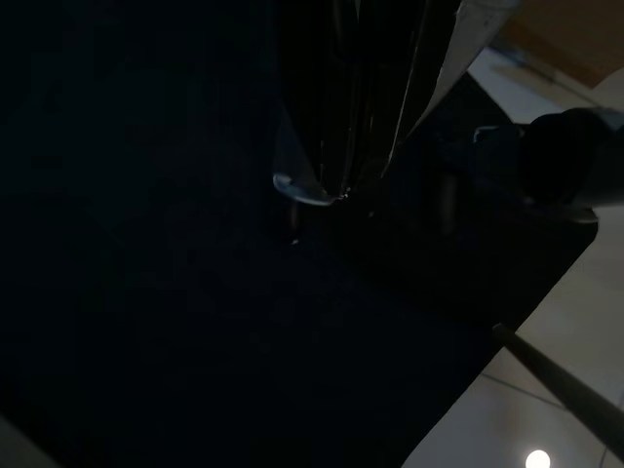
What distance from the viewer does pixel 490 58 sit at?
0.762 metres

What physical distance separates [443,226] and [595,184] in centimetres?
35.4

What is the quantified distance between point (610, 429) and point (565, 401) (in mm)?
70

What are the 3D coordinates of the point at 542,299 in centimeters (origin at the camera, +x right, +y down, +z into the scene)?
(45.2, 12.3, 73.1)

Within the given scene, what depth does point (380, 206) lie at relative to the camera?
67.2cm

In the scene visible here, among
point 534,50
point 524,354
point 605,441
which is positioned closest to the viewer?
point 605,441

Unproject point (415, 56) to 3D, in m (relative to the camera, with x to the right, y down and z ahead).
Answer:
(0.019, -0.032, 0.068)

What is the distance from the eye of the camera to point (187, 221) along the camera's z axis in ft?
2.001

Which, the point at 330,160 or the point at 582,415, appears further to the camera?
the point at 582,415

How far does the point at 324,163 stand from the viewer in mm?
93

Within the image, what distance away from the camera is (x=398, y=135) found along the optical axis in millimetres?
84

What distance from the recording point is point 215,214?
61.8cm

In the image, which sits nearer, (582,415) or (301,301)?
(582,415)

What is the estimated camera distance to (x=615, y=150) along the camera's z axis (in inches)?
12.58

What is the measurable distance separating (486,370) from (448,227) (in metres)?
0.278

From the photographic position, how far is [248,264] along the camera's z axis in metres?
0.624

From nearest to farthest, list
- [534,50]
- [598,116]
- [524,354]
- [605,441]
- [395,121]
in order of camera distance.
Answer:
1. [395,121]
2. [598,116]
3. [605,441]
4. [524,354]
5. [534,50]

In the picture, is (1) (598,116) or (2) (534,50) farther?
(2) (534,50)

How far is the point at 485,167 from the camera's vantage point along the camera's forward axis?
49.0 cm

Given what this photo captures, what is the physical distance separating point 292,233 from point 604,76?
690mm

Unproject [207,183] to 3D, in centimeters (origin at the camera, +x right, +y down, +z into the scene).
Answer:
(-16.4, -8.5, 61.7)

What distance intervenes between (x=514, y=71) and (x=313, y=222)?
1.742ft

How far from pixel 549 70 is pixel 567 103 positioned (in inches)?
3.14
